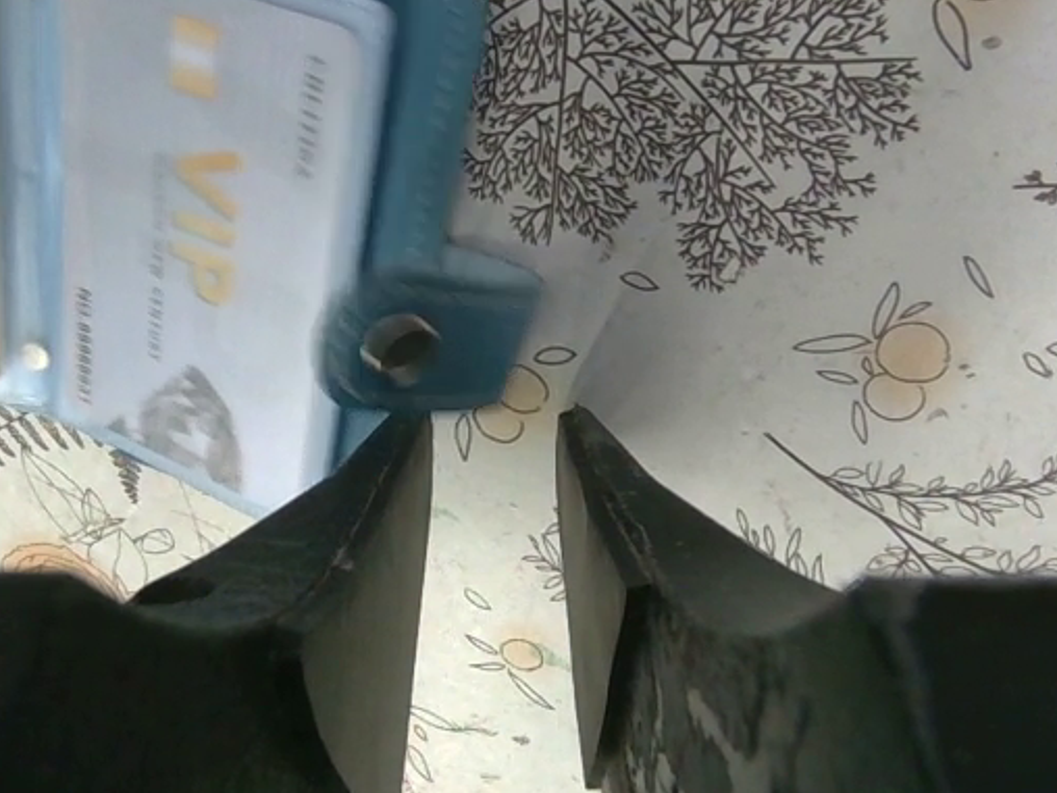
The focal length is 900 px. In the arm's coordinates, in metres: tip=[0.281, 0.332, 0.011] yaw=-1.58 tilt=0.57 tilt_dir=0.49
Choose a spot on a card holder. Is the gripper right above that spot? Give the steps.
Card holder: pixel (88, 107)
Spot straight below the gripper: (502, 411)
Gap right in the picture ≈ -0.065 m
Gap up in the picture ≈ 0.051 m
Picture right, in the arm's axes = (cos(yaw), sin(yaw)) = (cos(-1.58), sin(-1.58)) = (-0.009, -1.000)
Picture up, in the arm's axes = (-sin(yaw), cos(yaw)) = (1.000, -0.009)
Move = gap right × picture right + gap up × picture up = -0.065 × (-0.009, -1.000) + 0.051 × (1.000, -0.009) = (0.052, 0.065) m
Target = tip + move = (0.281, 0.332) + (0.052, 0.065) = (0.333, 0.397) m
Distance to move = √(0.052² + 0.065²) = 0.083 m
Lined up (within 0.02 m)? 0.083 ≥ 0.02, so no
